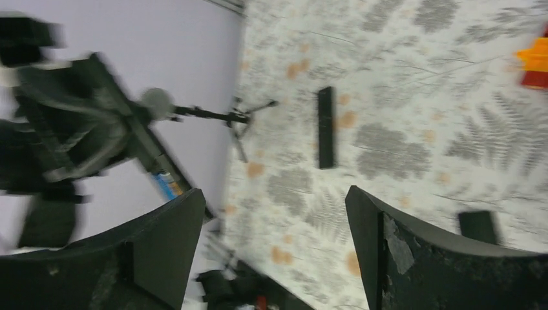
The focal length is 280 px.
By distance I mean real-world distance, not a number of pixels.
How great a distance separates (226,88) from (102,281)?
883 millimetres

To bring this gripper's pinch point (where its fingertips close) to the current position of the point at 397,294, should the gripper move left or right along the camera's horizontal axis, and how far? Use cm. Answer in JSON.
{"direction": "right", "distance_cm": 3.9}

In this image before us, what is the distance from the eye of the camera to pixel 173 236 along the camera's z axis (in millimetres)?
106

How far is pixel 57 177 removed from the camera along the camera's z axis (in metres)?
0.236

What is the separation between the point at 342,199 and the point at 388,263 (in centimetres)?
39.4

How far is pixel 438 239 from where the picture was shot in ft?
0.250

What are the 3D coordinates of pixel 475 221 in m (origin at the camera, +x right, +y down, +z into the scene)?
(0.231, 0.074, 0.320)

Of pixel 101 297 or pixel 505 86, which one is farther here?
pixel 505 86

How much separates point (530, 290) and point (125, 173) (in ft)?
2.740

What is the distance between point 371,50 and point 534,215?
0.311m

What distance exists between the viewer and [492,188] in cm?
31.1

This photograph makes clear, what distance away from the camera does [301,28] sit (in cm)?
60.7

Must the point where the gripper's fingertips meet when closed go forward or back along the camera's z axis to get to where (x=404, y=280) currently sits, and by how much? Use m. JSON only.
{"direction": "back", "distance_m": 0.067}

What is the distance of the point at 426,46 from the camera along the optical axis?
1.258 feet

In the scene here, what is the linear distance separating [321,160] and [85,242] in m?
0.463

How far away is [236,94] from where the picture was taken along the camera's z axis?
84.7cm

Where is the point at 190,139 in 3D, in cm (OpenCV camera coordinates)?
(-26.1, -5.8, 84.6)

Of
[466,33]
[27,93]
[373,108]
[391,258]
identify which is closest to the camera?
[391,258]

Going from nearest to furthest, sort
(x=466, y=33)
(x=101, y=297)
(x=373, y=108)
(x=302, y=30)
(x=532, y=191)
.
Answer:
1. (x=101, y=297)
2. (x=532, y=191)
3. (x=466, y=33)
4. (x=373, y=108)
5. (x=302, y=30)

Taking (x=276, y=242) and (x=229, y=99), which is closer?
(x=276, y=242)

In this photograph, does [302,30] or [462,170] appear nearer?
[462,170]

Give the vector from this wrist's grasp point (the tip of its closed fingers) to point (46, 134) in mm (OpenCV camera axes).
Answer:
(-196, -38, 87)

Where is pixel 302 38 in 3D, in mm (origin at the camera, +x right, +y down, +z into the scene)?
(55, -259, 602)

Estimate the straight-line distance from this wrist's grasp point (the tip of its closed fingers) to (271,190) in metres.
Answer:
0.502

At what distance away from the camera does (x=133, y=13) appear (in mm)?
724

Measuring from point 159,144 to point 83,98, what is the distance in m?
0.082

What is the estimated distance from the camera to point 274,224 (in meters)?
0.626
